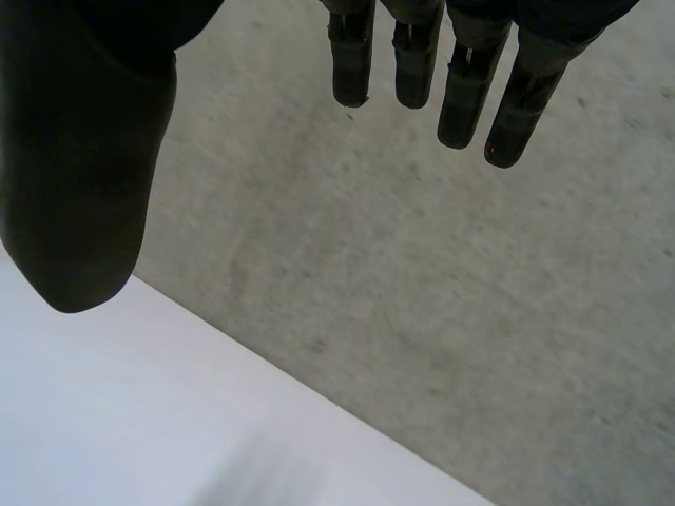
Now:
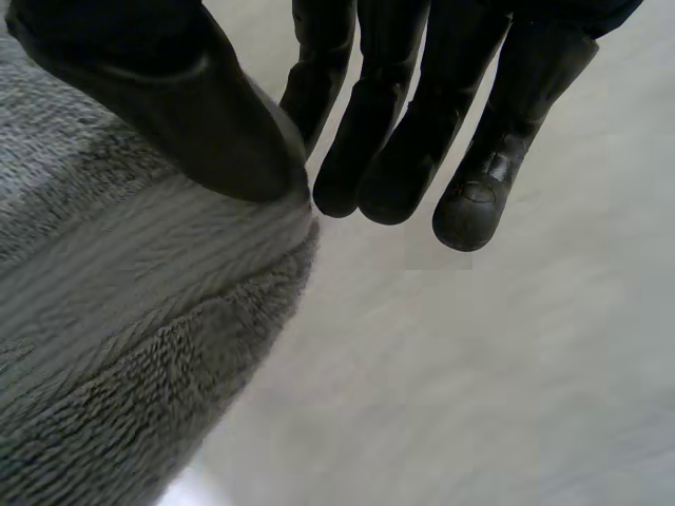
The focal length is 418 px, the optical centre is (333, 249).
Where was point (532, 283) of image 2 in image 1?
[603, 180]
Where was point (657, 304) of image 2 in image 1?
out of view
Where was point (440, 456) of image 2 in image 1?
[564, 355]
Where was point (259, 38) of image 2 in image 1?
[296, 52]
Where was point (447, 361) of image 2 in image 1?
[546, 272]
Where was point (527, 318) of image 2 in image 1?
[609, 213]
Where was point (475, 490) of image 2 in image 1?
[605, 375]
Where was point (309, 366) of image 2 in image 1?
[427, 312]
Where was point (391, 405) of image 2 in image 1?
[508, 323]
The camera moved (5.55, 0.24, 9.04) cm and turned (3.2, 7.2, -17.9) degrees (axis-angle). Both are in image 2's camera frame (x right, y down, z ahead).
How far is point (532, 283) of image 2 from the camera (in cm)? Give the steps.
Match in image 1: (603, 180)
Lens distortion: small
With the camera's turn undone = (603, 180) rotated by (-3.2, -7.2, 17.9) degrees = (538, 280)
Parallax in x = 538 - 532 = 6 px, too small to triangulate
Depth by eye: about 54.6 cm
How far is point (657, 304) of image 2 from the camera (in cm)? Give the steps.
Match in image 1: out of view, so can't triangulate
Depth by eye: about 52.9 cm
